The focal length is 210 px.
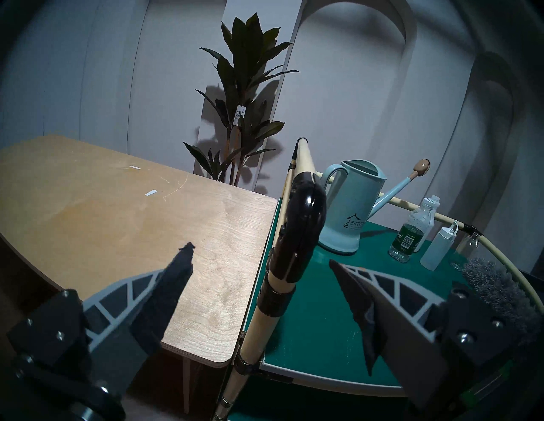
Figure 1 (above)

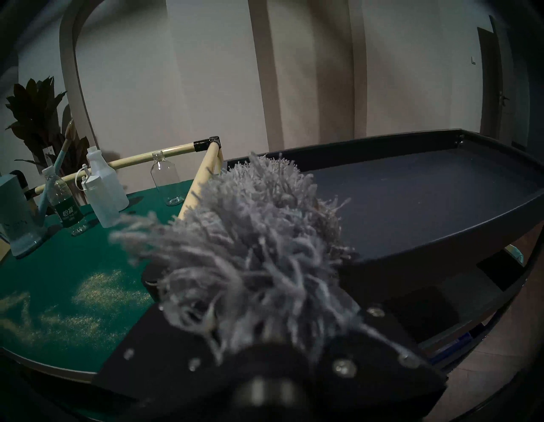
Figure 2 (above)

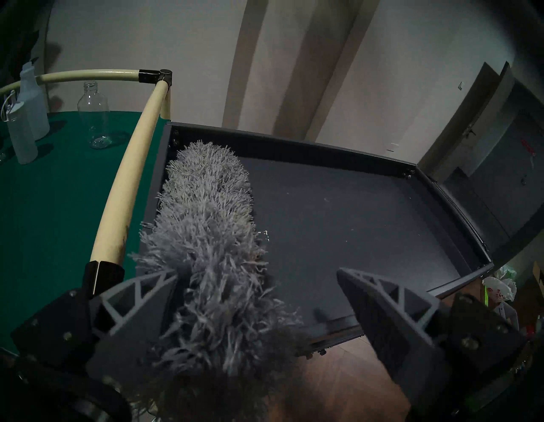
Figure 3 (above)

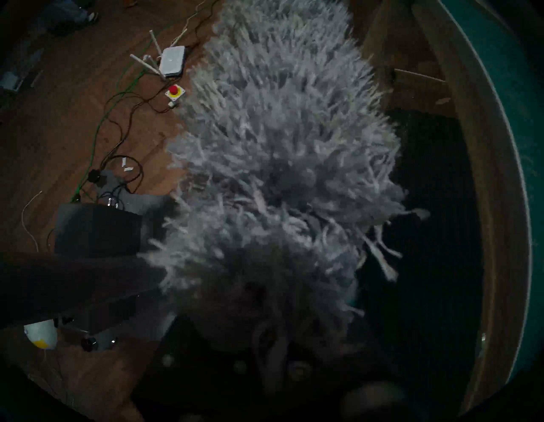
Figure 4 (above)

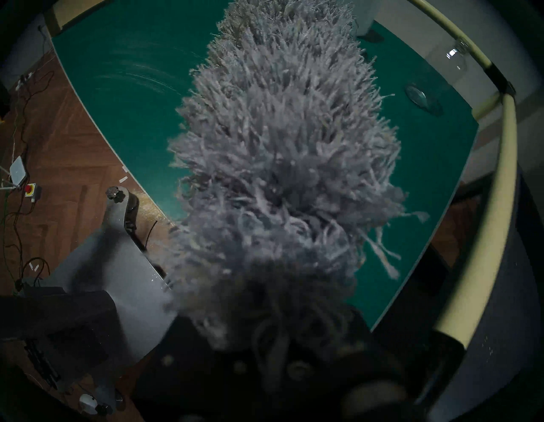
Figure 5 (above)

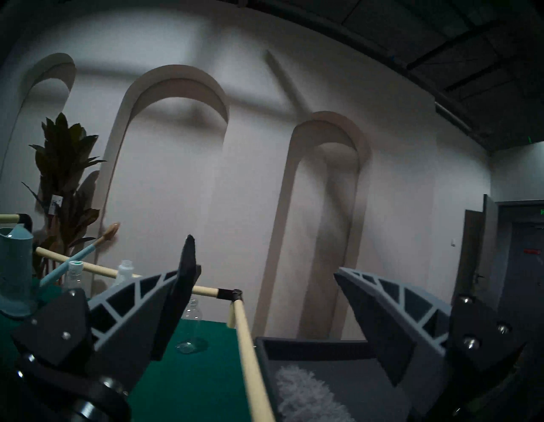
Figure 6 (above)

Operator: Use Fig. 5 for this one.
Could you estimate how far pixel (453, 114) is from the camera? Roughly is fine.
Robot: Pixel (453, 114) appears at a camera distance of 33 cm.
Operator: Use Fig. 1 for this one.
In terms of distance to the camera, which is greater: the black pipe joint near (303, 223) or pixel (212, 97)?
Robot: From the camera's viewpoint, the farther of the black pipe joint near (303, 223) and pixel (212, 97) is pixel (212, 97).
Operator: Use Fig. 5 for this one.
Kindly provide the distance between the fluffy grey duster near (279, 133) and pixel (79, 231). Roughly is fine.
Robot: The segment joining the fluffy grey duster near (279, 133) and pixel (79, 231) has a length of 121 cm.
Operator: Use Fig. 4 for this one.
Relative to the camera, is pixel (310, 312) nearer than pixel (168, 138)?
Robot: yes
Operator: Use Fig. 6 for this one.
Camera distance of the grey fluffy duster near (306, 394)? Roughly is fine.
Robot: The grey fluffy duster near (306, 394) has a depth from the camera of 27 cm.
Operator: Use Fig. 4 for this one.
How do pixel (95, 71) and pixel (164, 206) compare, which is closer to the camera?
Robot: In the comparison between pixel (95, 71) and pixel (164, 206), the closer to the camera is pixel (164, 206).
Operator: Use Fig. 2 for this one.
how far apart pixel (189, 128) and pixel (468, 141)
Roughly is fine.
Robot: The vector from pixel (189, 128) to pixel (468, 141) has a length of 160 cm.
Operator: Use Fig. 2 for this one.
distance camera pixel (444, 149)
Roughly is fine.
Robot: Pixel (444, 149) sits 50 cm from the camera.
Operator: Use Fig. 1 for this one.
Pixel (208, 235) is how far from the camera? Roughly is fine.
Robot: The camera is separated from pixel (208, 235) by 48 cm.
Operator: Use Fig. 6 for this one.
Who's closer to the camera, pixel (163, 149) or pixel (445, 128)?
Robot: Out of pixel (163, 149) and pixel (445, 128), closest to the camera is pixel (163, 149).
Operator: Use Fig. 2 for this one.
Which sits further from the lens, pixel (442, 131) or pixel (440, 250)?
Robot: Of pixel (440, 250) and pixel (442, 131), the more remote from the camera is pixel (442, 131).
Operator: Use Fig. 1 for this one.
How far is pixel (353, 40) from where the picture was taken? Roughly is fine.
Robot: The estimated depth of pixel (353, 40) from the camera is 129 cm.
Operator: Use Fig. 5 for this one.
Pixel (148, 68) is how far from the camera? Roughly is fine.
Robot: Pixel (148, 68) lies at roughly 25 cm from the camera.
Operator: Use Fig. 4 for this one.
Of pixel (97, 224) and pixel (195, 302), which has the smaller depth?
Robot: Checking pixel (97, 224) against pixel (195, 302), the one with less depth is pixel (195, 302).
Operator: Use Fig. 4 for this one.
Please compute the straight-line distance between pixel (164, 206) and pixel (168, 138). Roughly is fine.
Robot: As the crow flies, pixel (164, 206) to pixel (168, 138) is 35 cm.
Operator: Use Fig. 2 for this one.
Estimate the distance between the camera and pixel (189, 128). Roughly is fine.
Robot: The camera's distance to pixel (189, 128) comes out to 150 cm.
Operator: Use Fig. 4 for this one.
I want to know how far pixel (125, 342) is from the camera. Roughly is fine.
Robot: Pixel (125, 342) appears at a camera distance of 73 cm.
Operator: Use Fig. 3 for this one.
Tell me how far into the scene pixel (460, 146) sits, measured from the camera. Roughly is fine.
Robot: Pixel (460, 146) is at a depth of 231 cm.
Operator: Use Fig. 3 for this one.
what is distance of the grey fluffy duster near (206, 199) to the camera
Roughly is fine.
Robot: The range from the camera to the grey fluffy duster near (206, 199) is 19 cm.
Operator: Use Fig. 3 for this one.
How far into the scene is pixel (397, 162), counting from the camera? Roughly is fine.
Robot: The camera is separated from pixel (397, 162) by 55 cm.
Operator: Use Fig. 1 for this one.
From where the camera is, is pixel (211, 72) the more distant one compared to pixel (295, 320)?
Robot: yes
